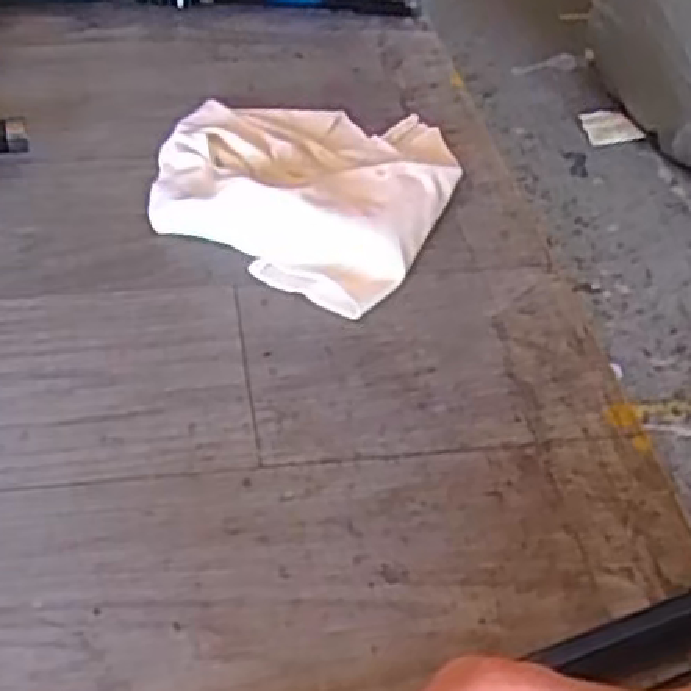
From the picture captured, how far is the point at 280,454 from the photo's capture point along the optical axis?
451 mm

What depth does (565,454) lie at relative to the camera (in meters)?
0.46

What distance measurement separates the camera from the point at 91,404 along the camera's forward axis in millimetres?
463

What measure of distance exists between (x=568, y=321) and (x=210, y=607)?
0.797ft

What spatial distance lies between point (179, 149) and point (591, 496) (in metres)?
0.31

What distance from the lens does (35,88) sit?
2.158 feet

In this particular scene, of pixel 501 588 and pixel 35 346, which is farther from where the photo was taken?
pixel 35 346

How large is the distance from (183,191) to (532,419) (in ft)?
0.76

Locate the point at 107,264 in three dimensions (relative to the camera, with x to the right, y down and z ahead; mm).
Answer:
(-125, -42, 534)

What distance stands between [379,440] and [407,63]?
36.1 centimetres

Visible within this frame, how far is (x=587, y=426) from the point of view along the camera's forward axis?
18.77 inches

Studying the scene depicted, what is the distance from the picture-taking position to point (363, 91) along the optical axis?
0.68 meters

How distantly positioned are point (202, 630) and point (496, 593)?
0.12 metres

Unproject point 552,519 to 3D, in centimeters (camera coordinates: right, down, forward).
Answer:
(8.7, 7.3, 43.7)

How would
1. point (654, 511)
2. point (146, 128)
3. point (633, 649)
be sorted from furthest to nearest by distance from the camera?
point (146, 128) → point (654, 511) → point (633, 649)

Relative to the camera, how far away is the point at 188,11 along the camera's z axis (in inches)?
29.05

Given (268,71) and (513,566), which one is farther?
(268,71)

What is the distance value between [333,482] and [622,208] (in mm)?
1682

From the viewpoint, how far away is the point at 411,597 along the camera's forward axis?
0.40 meters

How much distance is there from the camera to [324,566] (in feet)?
1.35

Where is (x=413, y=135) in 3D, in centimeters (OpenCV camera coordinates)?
(4.3, -13.3, 64.3)

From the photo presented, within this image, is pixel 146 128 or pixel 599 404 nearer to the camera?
pixel 599 404

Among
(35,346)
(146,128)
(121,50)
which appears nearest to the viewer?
(35,346)
